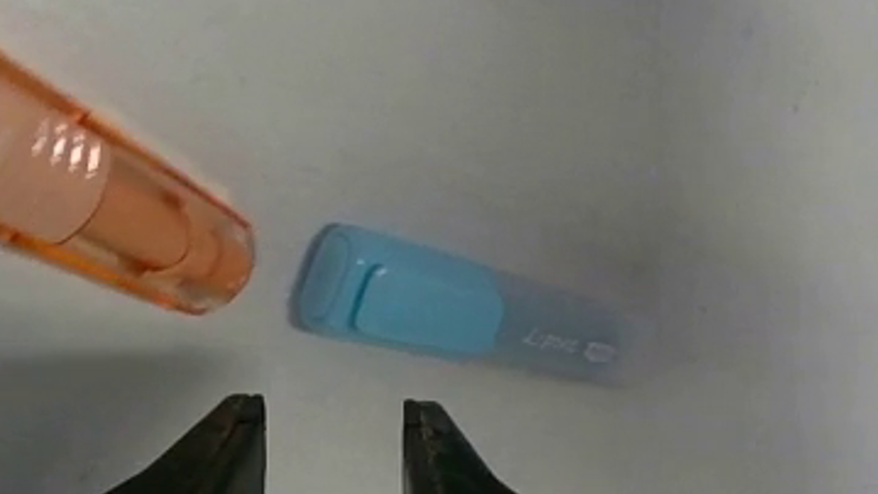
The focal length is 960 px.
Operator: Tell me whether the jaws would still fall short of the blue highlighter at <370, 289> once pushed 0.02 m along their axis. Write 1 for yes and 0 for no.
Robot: 1
